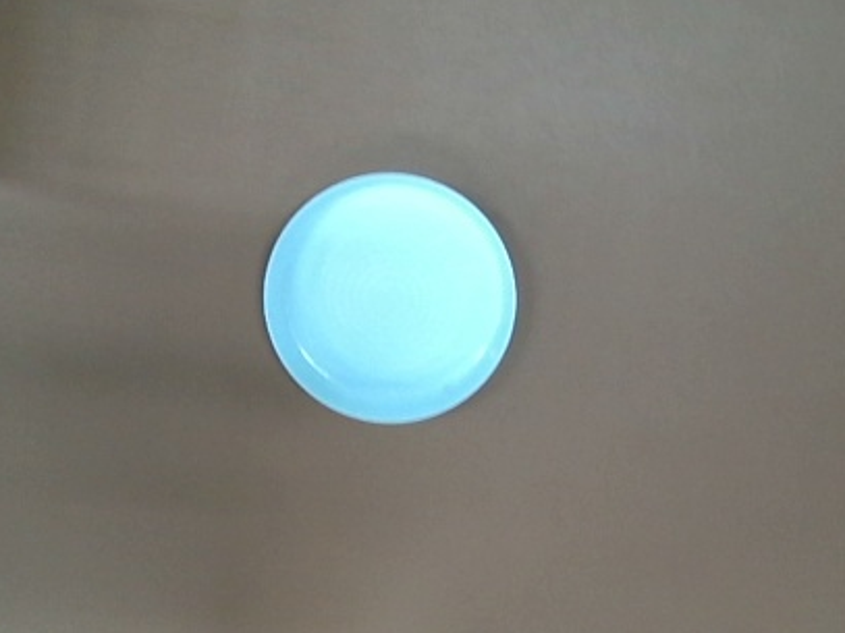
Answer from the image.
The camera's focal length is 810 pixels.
Input: Is the breadth of the plate at pixel <393, 301> smaller than 10 cm?
Output: nope
Input: Tell me how far into the scene the plate at pixel <393, 301> sits, measured from the camera. I need it in cm.
Output: 60.2 cm
